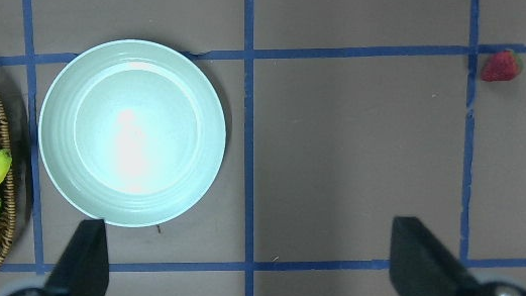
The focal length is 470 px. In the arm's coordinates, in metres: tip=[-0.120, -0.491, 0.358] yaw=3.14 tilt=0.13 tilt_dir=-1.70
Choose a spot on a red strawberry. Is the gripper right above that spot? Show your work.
Red strawberry: at (503, 67)
Going straight down, the gripper lands at: (227, 123)
Gap right in the image ≈ 0.280 m
Gap up in the image ≈ 0.056 m
Image right, in the arm's axes = (cos(yaw), sin(yaw)) = (cos(3.14), sin(3.14)) = (-1.000, 0.002)
Image up, in the arm's axes = (-sin(yaw), cos(yaw)) = (-0.002, -1.000)
Move = gap right × image right + gap up × image up = 0.280 × (-1.000, 0.002) + 0.056 × (-0.002, -1.000) = (-0.280, -0.055) m
Target = tip + move = (-0.120, -0.491) + (-0.280, -0.055) = (-0.400, -0.546) m
Distance to move = √((-0.280)² + (-0.055)²) = 0.285 m
Lined up (within 0.02 m)? 0.285 ≥ 0.02, so no
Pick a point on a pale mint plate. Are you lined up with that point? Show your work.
Pale mint plate: at (132, 127)
Going straight down, the gripper lands at: (227, 123)
Gap right in the image ≈ -0.104 m
Gap up in the image ≈ -0.002 m
Image right, in the arm's axes = (cos(yaw), sin(yaw)) = (cos(3.14), sin(3.14)) = (-1.000, 0.002)
Image up, in the arm's axes = (-sin(yaw), cos(yaw)) = (-0.002, -1.000)
Move = gap right × image right + gap up × image up = -0.104 × (-1.000, 0.002) + (-0.002) × (-0.002, -1.000) = (0.104, 0.002) m
Target = tip + move = (-0.120, -0.491) + (0.104, 0.002) = (-0.016, -0.489) m
Distance to move = √(0.104² + 0.002²) = 0.104 m
Lined up (within 0.02 m)? 0.104 ≥ 0.02, so no
